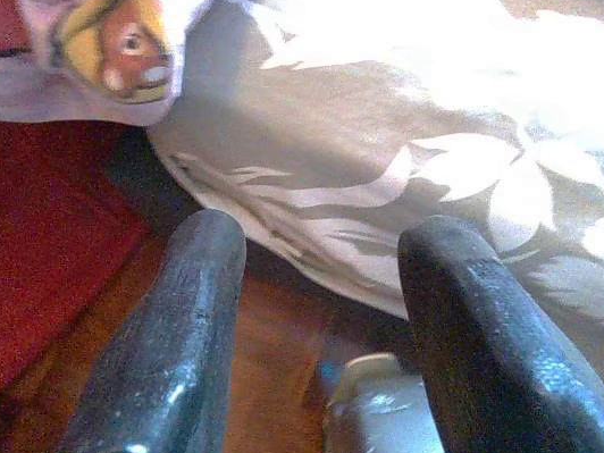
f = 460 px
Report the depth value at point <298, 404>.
58.4 cm
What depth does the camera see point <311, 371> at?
59.5 cm
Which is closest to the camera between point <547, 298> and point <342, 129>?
point <342, 129>
